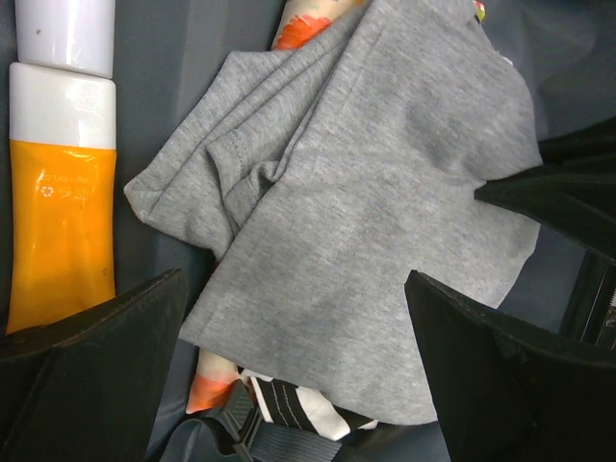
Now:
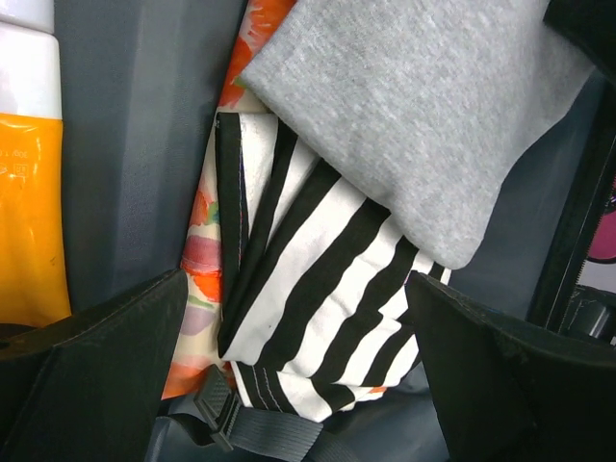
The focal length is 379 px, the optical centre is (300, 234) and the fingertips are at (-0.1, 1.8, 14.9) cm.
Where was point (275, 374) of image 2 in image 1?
[294, 391]
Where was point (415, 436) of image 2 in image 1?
[442, 452]
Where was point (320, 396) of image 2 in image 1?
[339, 413]
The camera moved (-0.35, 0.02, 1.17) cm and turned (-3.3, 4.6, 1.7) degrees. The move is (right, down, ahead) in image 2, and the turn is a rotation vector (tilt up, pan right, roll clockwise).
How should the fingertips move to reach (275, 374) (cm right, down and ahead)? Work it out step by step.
Match in image 1: (294, 391)
Lens distortion: small
Without the rotation = (294, 391) rotated by (3.3, -4.6, -1.7) degrees = (268, 367)
Parallax in x = 268 - 275 = -7 px, too small to triangulate
Depth by eye ≈ 20.6 cm
Right of the camera = (x - centre x) × depth / focal length = (275 - 300) × 20.6 / 379 = -1.4 cm
Down from the camera = (y - centre y) × depth / focal length = (374 - 234) × 20.6 / 379 = 7.6 cm
From the fingertips = (right, down, depth) - fingertips = (-1.4, 7.6, 20.6) - (-0.1, 1.8, 14.9) = (-1.3, 5.8, 5.7) cm
Between the fingers? no
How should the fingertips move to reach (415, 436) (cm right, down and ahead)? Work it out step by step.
Match in image 1: (442, 452)
Lens distortion: too large to triangulate
Depth by eye ≈ 26.2 cm
Right of the camera ≈ 8.1 cm
Down from the camera ≈ 14.1 cm
From the fingertips = (right, down, depth) - fingertips = (8.1, 14.1, 26.2) - (-0.1, 1.8, 14.9) = (8.2, 12.3, 11.3) cm
Between the fingers? no
